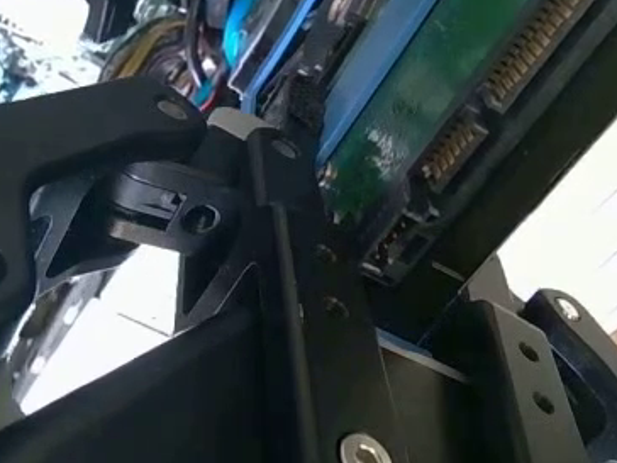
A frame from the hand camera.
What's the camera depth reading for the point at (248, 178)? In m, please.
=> 0.105
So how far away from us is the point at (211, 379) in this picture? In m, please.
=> 0.075
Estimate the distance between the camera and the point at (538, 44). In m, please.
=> 0.090
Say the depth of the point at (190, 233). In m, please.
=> 0.106
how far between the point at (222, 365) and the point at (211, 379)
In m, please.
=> 0.003
